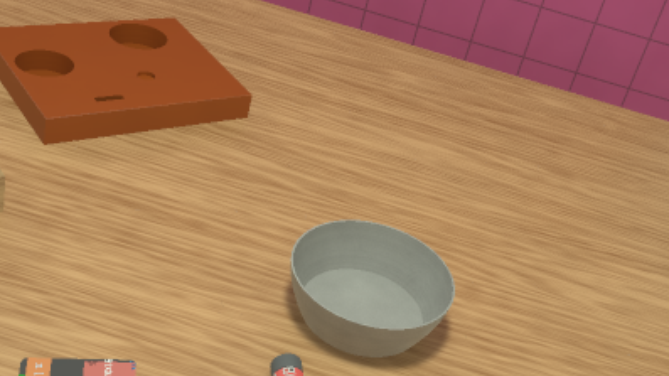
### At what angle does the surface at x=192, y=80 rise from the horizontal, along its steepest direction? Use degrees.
around 0 deg

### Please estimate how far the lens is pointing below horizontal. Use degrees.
around 33 deg

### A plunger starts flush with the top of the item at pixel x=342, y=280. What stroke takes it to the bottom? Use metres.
around 0.029 m

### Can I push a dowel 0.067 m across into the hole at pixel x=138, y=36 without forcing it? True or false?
false

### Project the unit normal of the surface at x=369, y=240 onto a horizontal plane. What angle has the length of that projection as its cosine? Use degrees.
around 17 deg

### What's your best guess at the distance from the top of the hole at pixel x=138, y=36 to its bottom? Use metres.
around 0.018 m

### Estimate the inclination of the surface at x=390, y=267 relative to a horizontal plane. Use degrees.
around 64 deg

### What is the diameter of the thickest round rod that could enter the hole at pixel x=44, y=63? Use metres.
around 0.040 m

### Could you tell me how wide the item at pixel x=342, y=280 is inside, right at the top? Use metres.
around 0.094 m

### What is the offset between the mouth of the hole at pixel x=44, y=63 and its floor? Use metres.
around 0.016 m

